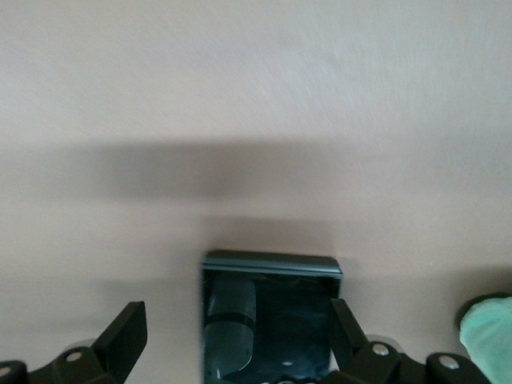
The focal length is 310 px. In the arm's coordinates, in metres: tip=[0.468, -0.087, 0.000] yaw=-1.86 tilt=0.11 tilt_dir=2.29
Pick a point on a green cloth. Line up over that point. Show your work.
Green cloth: at (486, 326)
Spot straight below the gripper: (237, 305)
Offset right in the image ≈ 0.122 m
Offset up in the image ≈ -0.003 m
Image right, in the arm's axes = (cos(yaw), sin(yaw)) = (cos(-1.86), sin(-1.86)) = (-0.285, -0.958)
Image up, in the arm's axes = (-sin(yaw), cos(yaw)) = (0.958, -0.285)
Move = offset right × image right + offset up × image up = 0.122 × (-0.285, -0.958) + (-0.003) × (0.958, -0.285) = (-0.038, -0.116) m
Target = tip + move = (0.468, -0.087) + (-0.038, -0.116) = (0.430, -0.203) m
Length of the move = √((-0.038)² + (-0.116)²) = 0.122 m
Lined up before the move (within 0.02 m)? 0.122 ≥ 0.02, so no
